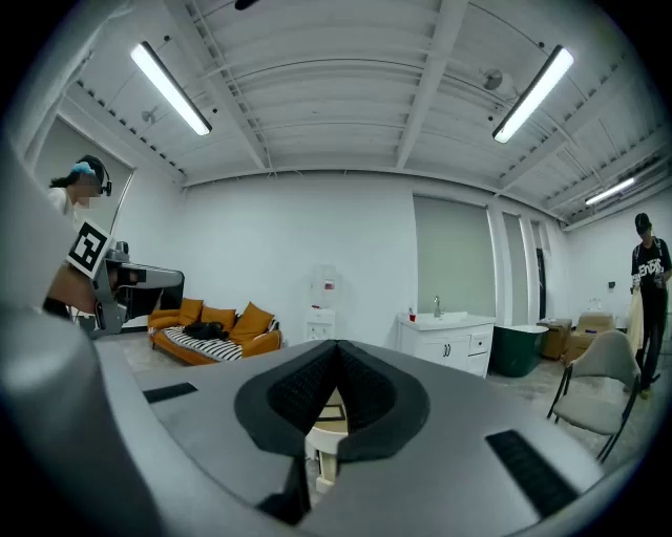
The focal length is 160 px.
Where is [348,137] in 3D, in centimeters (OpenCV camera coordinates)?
(11.2, -156.5, 168.9)

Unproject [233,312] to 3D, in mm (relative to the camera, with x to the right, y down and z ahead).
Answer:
(-1348, 631, 1770)

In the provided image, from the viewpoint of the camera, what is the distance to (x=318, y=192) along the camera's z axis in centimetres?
207.7

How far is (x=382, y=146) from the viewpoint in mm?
1774

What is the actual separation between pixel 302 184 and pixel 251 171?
2.859ft

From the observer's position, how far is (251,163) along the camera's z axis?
80.81 inches

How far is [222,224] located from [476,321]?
138.14 inches

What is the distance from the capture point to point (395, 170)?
193.2 cm

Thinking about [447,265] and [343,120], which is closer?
[343,120]

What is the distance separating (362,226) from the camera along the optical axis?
6.456 feet

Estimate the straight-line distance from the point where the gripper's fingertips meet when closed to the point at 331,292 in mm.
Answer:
1556

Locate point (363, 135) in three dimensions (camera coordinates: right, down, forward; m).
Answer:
(0.303, -1.562, 1.637)

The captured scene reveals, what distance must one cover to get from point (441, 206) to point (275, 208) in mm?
2429

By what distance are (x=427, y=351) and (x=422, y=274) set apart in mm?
979

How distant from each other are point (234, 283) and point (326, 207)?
1613 millimetres

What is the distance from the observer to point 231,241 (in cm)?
202.7

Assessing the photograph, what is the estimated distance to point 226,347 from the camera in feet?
4.34

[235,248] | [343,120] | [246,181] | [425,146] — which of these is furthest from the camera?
[246,181]

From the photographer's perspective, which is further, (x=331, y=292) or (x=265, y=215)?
(x=265, y=215)

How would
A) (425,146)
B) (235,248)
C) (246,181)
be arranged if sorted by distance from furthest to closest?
(246,181), (235,248), (425,146)

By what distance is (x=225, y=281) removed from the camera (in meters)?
1.94

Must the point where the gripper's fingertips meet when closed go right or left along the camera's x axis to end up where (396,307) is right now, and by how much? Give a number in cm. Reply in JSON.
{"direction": "right", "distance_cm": 68.4}

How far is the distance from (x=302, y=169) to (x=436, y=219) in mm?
2043

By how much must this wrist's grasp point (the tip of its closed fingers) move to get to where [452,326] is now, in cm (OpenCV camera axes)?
(106.7, 54.9, 114.5)

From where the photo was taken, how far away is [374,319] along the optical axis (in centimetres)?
177.4

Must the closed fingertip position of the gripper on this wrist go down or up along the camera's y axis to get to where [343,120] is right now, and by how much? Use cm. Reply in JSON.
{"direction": "up", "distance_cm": 166.7}

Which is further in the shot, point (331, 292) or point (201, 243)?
point (201, 243)
